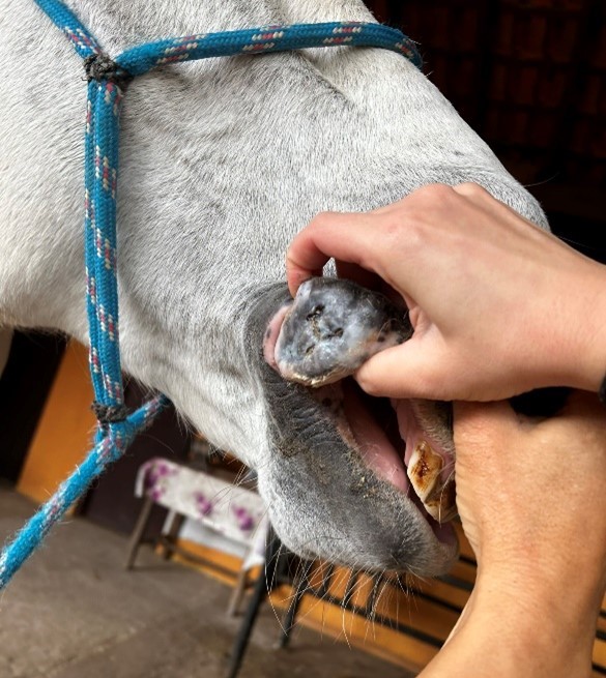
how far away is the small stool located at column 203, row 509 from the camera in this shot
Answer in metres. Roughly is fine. Roughly 4.7 metres
